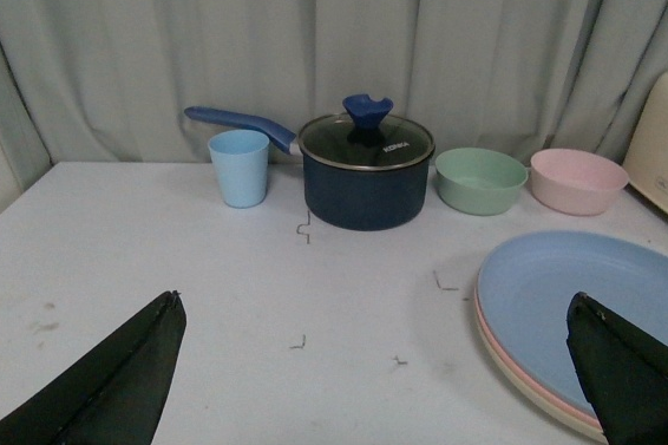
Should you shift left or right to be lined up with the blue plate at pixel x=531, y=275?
Right.
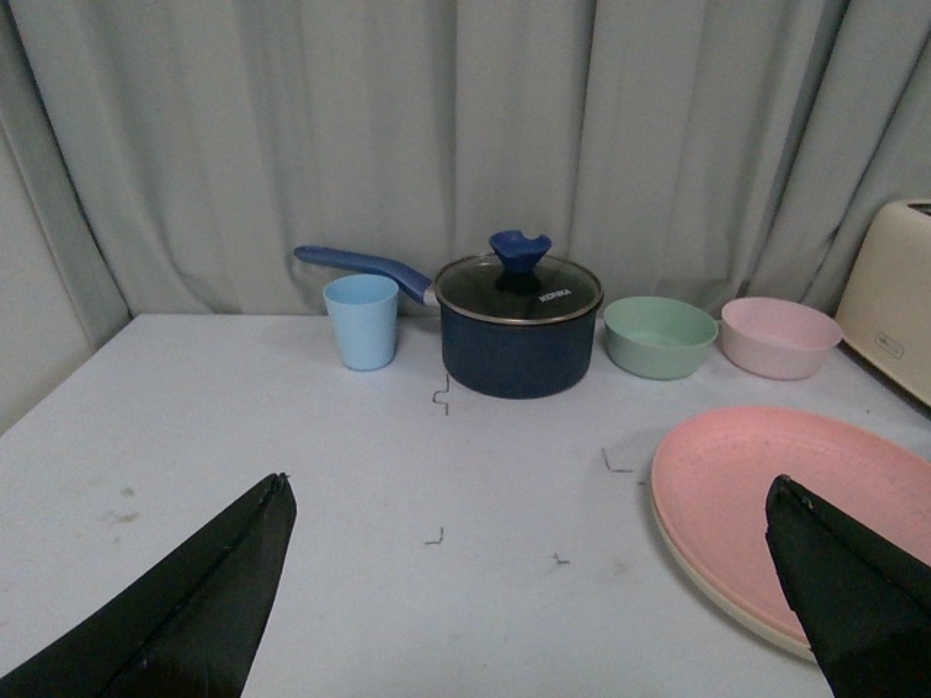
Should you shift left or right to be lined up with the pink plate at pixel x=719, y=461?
Right.
